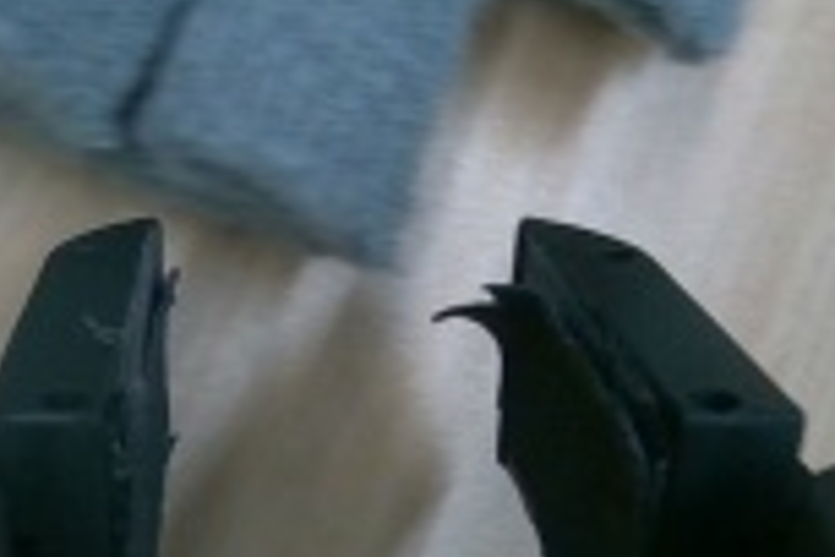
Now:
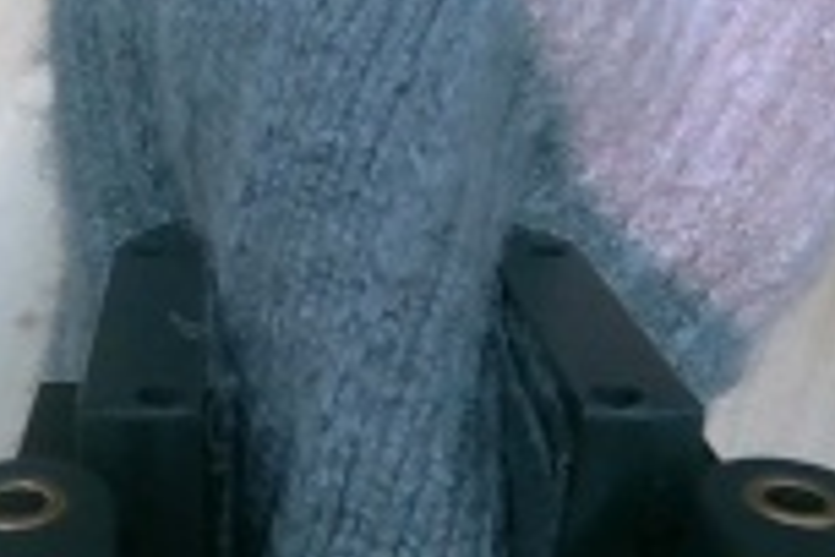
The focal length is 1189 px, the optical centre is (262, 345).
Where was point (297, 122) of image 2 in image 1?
moved
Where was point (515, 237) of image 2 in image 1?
on the gripper
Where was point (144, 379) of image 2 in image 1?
on the gripper
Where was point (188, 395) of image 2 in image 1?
on the gripper
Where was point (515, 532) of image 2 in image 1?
on the gripper
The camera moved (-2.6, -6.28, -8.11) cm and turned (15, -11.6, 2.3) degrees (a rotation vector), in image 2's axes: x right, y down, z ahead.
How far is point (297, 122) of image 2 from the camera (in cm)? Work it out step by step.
Same point in image 1: it moved, so can't triangulate
Depth ≈ 8.7 cm
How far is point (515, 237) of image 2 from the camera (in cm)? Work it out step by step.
Same point in image 1: it moves with the camera, so can't triangulate
Depth ≈ 9.7 cm
